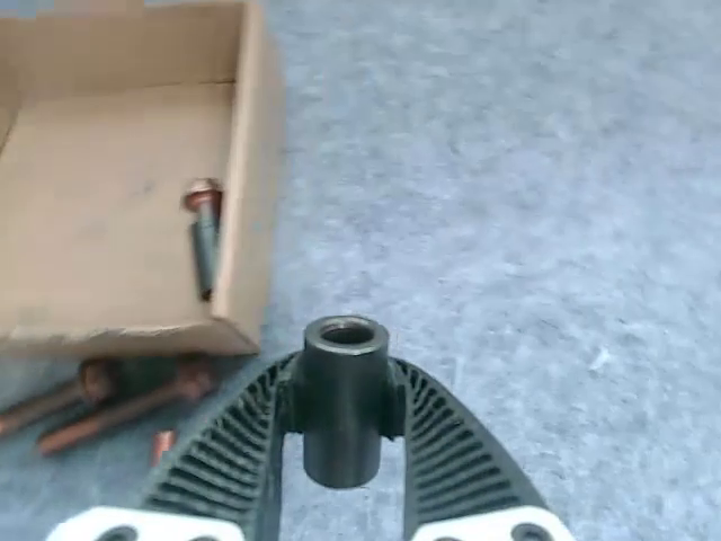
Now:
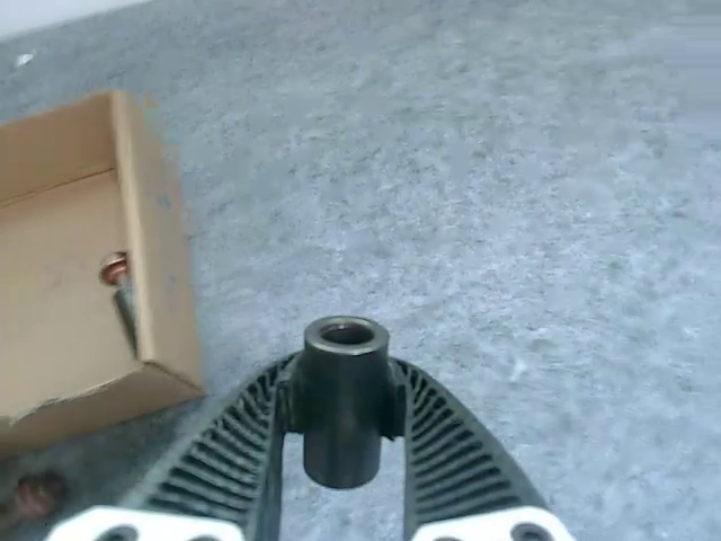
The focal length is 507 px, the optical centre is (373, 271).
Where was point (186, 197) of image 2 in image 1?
[294, 112]
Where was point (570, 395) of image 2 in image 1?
[650, 395]
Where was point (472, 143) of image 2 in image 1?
[602, 117]
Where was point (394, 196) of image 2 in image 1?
[508, 156]
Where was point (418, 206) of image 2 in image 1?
[531, 172]
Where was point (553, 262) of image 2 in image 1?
[661, 258]
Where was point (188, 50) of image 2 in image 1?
out of view
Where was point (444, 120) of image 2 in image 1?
[575, 85]
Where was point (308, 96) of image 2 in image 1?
[434, 30]
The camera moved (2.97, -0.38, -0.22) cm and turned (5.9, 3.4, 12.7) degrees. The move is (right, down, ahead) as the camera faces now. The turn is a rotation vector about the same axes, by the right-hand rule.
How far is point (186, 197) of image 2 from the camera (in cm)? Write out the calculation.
In image 1: (294, 112)
Lens distortion: small
Corrected for the turn = (294, 112) rotated by (-5.9, -3.4, -12.7) degrees = (238, 190)
Disparity in x = 238 - 186 = 52 px
Pixels from centre = 238 - 373 = -135 px
Depth = (focal length * move right - pixels from centre * move ahead) / disparity = (507 * 2.97 - (-135) * (-0.22)) / 52 = (1505.79 - 29.7) / 52 = 1476.09 / 52 = 28.4 cm
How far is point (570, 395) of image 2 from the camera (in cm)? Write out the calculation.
In image 1: (650, 395)
Lens distortion: small
Corrected for the turn = (650, 395) rotated by (-5.9, -3.4, -12.7) degrees = (644, 385)
Disparity in x = 644 - 570 = 74 px
Pixels from centre = 644 - 373 = 271 px
Depth = (focal length * move right - pixels from centre * move ahead) / disparity = (507 * 2.97 - 271 * (-0.22)) / 74 = (1505.79 - (-59.62)) / 74 = 1565.41 / 74 = 21.2 cm
